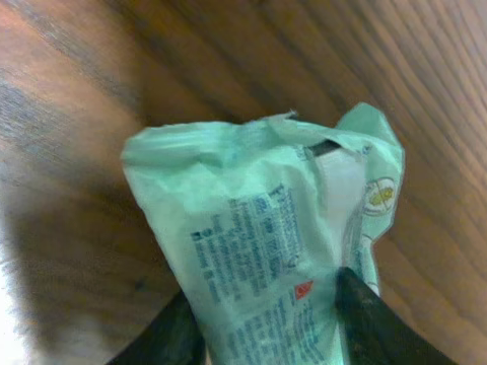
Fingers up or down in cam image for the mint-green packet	up
